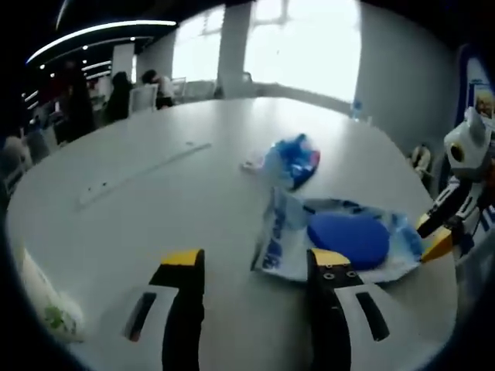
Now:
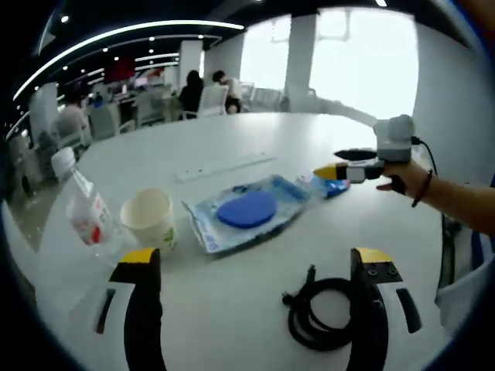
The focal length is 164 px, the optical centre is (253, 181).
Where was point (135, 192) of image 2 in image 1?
[42, 233]
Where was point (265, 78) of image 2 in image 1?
[197, 71]
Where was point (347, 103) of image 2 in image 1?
[285, 83]
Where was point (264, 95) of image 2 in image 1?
[196, 88]
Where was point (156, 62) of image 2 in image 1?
[90, 73]
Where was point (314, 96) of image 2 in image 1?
[249, 81]
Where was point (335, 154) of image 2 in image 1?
moved
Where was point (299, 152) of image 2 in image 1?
[239, 134]
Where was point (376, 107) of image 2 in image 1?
[316, 84]
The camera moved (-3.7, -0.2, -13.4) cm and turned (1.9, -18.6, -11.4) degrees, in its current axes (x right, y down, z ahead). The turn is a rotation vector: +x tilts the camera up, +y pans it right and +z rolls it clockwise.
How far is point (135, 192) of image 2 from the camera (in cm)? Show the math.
Match in image 1: (42, 233)
Lens distortion: too large to triangulate
Estimated depth ~ 29.6 cm
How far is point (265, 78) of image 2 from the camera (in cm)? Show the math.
Match in image 1: (197, 71)
Lens distortion: too large to triangulate
Estimated depth ~ 306.4 cm
